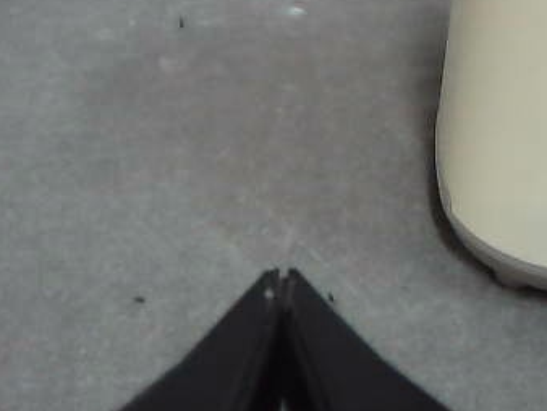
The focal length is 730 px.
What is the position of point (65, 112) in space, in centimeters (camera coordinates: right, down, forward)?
(-11.0, -4.9, 38.8)

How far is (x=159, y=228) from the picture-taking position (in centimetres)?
31.3

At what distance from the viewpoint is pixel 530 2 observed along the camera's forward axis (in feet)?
0.682

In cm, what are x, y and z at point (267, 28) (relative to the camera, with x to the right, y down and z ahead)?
(-0.4, -11.3, 46.1)

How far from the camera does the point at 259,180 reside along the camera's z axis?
13.28 inches

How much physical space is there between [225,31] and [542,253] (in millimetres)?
271

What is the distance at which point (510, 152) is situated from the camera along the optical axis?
239 mm

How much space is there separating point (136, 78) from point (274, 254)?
16.7 cm

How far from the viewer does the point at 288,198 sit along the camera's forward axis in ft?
1.070

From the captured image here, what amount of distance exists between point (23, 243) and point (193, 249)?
0.233 ft

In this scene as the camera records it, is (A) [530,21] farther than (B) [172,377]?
Yes

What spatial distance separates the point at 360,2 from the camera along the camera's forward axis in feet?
1.592

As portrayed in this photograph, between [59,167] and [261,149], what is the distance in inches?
3.80

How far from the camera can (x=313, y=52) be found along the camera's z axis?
0.433 m

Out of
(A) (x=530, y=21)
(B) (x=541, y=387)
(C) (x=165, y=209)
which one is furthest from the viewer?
(C) (x=165, y=209)

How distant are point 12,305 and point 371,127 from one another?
187 mm

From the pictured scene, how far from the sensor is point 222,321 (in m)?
0.111

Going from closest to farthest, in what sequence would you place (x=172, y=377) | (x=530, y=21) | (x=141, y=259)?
(x=172, y=377) < (x=530, y=21) < (x=141, y=259)

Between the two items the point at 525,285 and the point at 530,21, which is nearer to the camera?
the point at 530,21

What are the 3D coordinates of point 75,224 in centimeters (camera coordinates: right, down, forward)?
(-8.5, 0.8, 31.7)

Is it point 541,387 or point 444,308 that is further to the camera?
point 444,308

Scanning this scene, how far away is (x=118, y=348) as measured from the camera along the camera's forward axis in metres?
0.265

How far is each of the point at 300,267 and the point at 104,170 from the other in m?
0.113
